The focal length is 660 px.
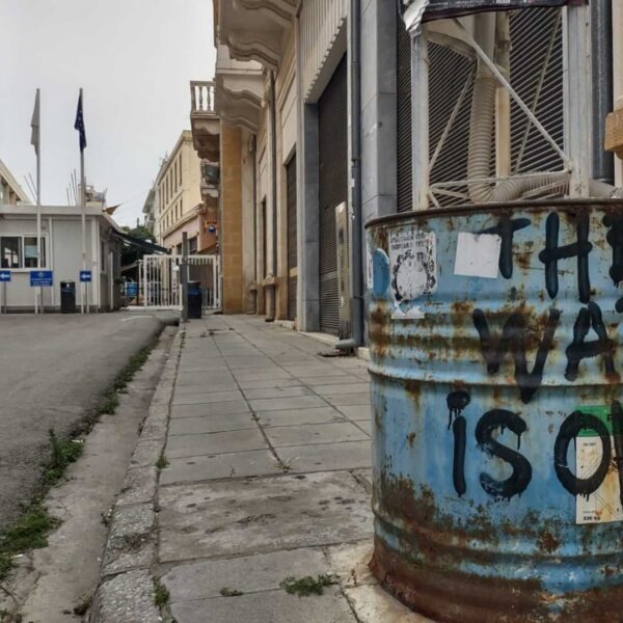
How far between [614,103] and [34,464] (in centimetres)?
428

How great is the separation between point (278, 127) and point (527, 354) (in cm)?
1698

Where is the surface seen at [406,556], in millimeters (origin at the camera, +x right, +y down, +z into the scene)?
(306, 788, 2113)

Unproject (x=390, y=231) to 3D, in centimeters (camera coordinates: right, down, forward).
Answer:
(26, -26, 212)

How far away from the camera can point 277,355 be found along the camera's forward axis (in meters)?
9.78

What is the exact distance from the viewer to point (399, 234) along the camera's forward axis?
82.2 inches

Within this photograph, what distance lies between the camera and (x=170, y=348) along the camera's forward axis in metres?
11.9

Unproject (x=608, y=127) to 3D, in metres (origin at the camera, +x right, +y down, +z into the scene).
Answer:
(1.70, -1.05, 3.75)

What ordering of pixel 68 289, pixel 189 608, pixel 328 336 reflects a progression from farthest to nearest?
pixel 68 289
pixel 328 336
pixel 189 608

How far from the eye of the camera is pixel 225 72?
2114cm

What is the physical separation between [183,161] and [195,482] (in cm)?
5309

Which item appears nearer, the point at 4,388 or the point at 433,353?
the point at 433,353

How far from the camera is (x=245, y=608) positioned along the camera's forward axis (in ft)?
7.23

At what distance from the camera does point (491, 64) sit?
242 centimetres

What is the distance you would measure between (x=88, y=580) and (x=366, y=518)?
1.24 m

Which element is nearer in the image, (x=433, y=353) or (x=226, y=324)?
(x=433, y=353)

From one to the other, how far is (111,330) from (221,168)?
505 inches

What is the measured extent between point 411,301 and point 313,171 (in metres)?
11.8

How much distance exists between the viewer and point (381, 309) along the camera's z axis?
2182 millimetres

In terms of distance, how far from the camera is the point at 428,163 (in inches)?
96.0

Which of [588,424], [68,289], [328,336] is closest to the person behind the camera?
[588,424]

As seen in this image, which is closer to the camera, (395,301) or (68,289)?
(395,301)

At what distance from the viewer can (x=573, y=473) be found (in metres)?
1.85
